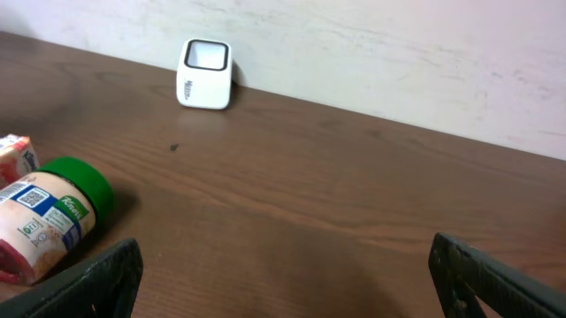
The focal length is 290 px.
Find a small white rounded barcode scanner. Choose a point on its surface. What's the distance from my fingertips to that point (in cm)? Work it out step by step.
Where the fingertips would meet: at (279, 263), depth ≈ 9.5 cm
Small white rounded barcode scanner: at (205, 60), depth ≈ 49.5 cm
Ahead = object depth - fingertip depth = 49.5 - 9.5 = 40.0 cm
Right of the fingertips ≈ -12.9 cm
Down from the fingertips ≈ -20.3 cm
Distance = √(ahead² + right² + down²) = √(40.0² + (-12.9)² + (-20.3)²) = 46.7 cm
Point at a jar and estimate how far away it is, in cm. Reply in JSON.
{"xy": [56, 202], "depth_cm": 21.0}
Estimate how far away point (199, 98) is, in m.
0.479
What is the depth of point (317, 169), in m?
0.401
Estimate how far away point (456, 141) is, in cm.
54.2
